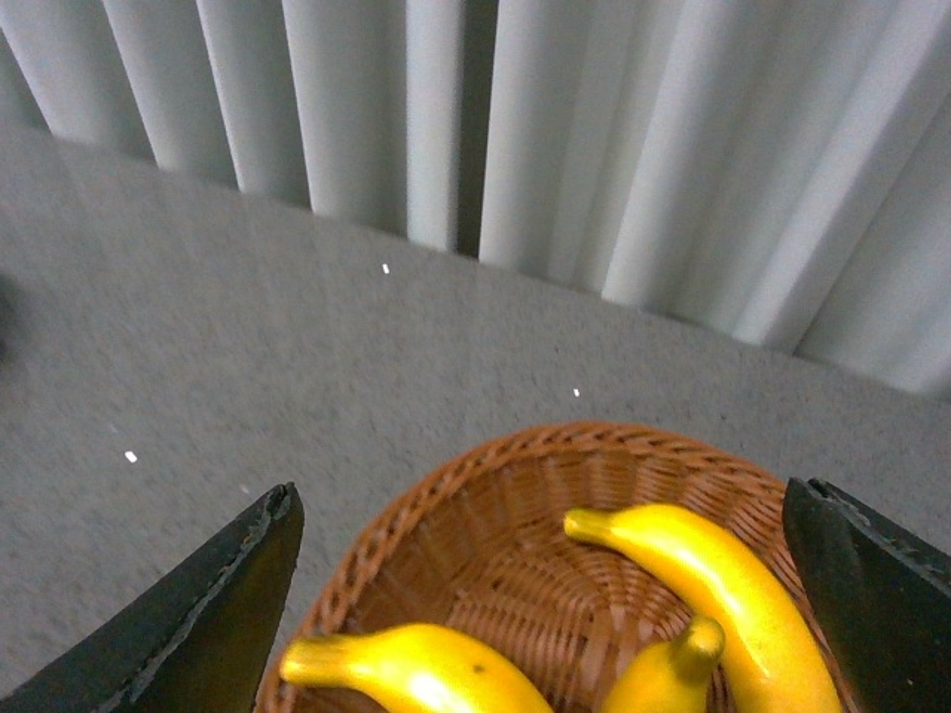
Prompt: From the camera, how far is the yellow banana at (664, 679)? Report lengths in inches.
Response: roughly 8.2 inches

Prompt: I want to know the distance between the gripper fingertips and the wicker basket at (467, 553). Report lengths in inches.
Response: roughly 8.4 inches

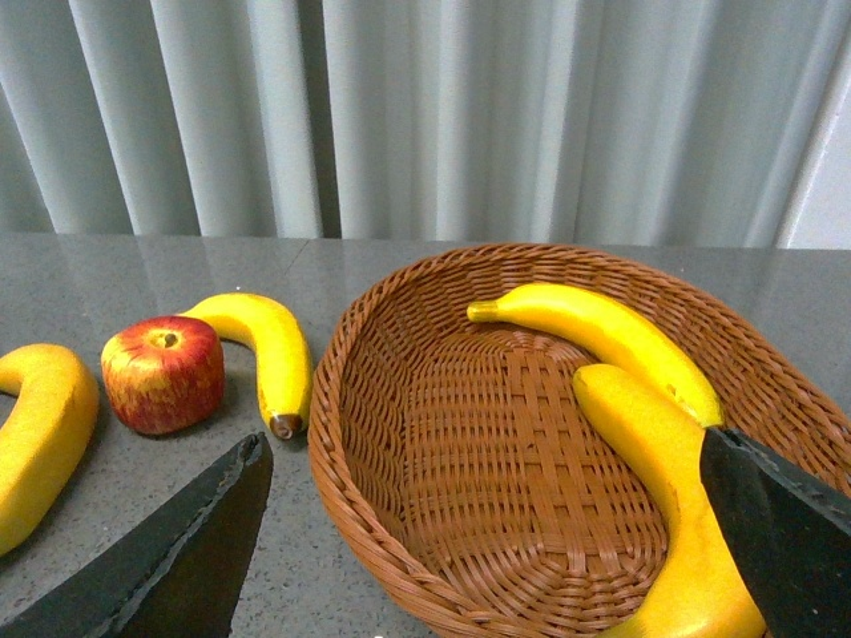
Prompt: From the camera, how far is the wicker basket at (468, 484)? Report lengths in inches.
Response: roughly 11.2 inches

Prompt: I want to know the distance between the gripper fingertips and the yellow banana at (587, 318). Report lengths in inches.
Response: roughly 11.8 inches

